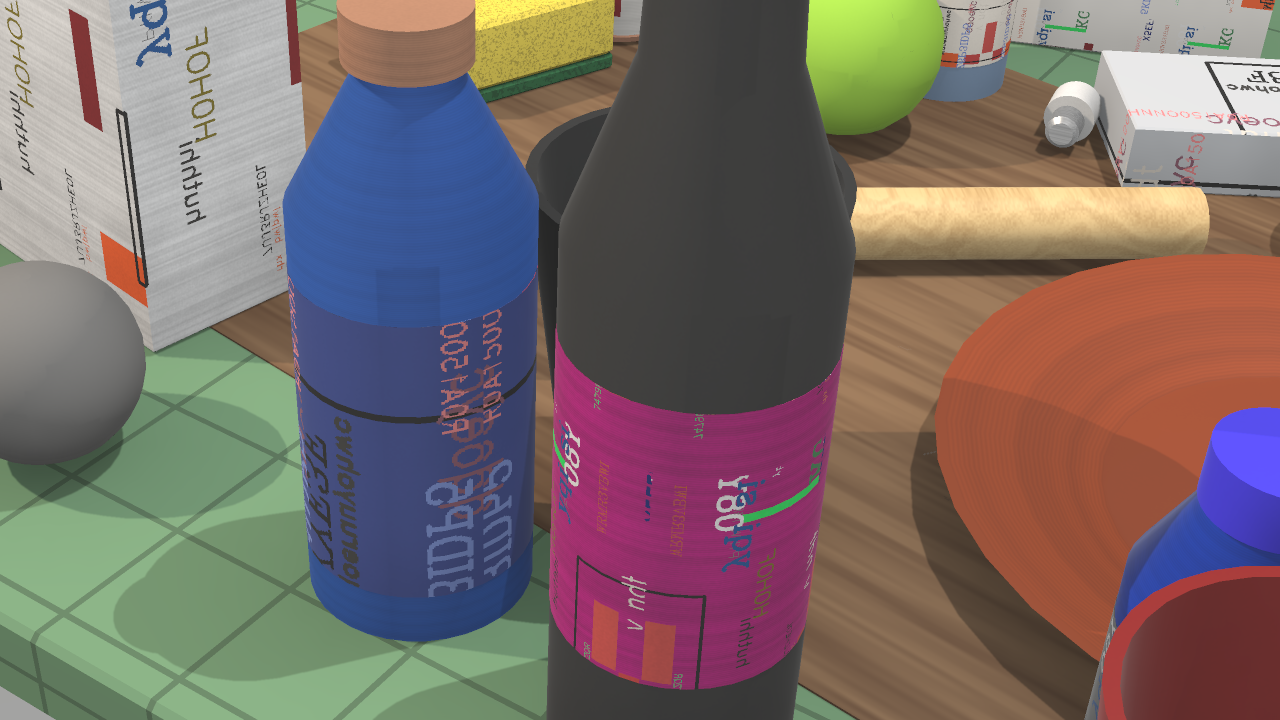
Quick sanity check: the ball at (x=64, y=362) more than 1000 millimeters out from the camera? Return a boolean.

False

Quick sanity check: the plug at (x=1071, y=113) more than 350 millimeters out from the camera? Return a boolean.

True

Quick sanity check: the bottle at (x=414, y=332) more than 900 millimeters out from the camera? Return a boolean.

False

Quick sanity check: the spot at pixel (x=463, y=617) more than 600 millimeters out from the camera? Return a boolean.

False

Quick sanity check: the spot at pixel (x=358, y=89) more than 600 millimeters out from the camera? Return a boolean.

False

